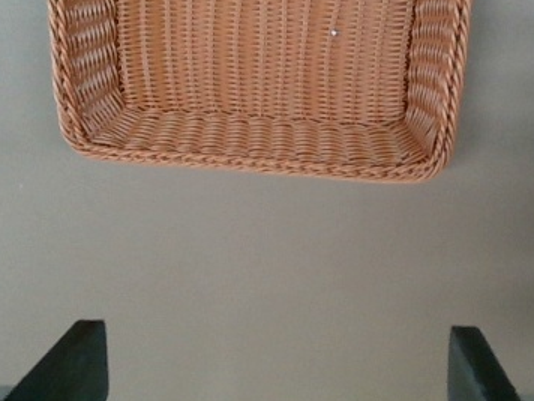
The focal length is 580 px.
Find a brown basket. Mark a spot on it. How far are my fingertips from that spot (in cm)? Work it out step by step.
Where the fingertips would meet: at (278, 357), depth ≈ 16.4 cm
Brown basket: at (252, 18), depth ≈ 53.3 cm
Forward = object depth - fingertip depth = 53.3 - 16.4 = 36.9 cm
Right of the fingertips ≈ -4.7 cm
Down from the fingertips ≈ -17.1 cm
Straight-line distance = √(forward² + right² + down²) = √(36.9² + (-4.7)² + (-17.1)²) = 40.9 cm
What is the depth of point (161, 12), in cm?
53.4
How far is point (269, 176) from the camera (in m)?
0.578
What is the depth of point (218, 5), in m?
0.531
